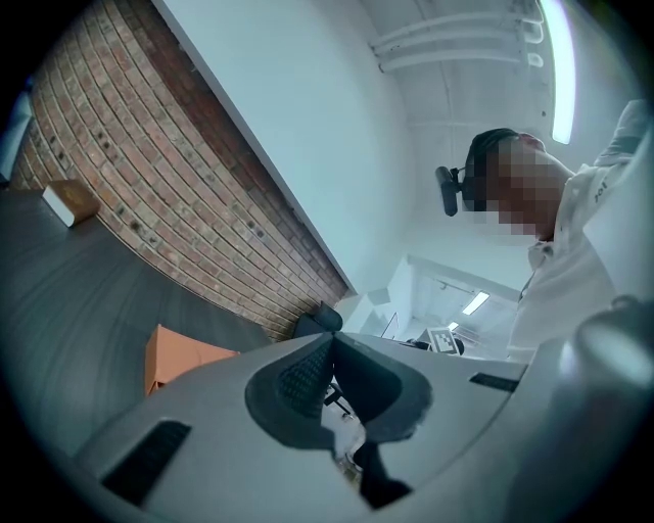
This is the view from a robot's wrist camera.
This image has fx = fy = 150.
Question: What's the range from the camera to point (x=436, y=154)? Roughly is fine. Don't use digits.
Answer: One hundred thirty-five centimetres.

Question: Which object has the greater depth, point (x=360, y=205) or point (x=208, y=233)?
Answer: Point (x=360, y=205).

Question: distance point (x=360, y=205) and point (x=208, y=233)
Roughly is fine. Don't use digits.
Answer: Ninety-four centimetres.

